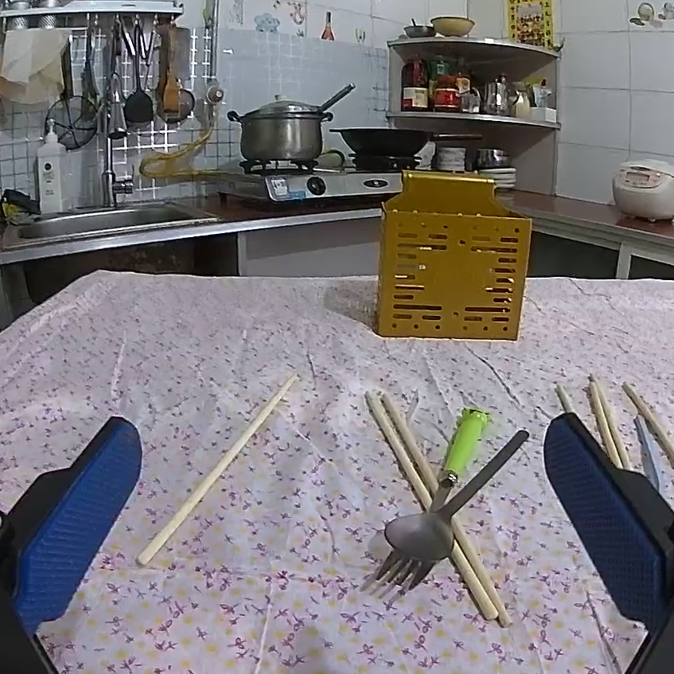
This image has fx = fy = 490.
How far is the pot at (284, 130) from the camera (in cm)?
142.4
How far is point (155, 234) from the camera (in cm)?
100.8
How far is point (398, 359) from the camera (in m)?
0.451
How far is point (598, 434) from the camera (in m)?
0.325
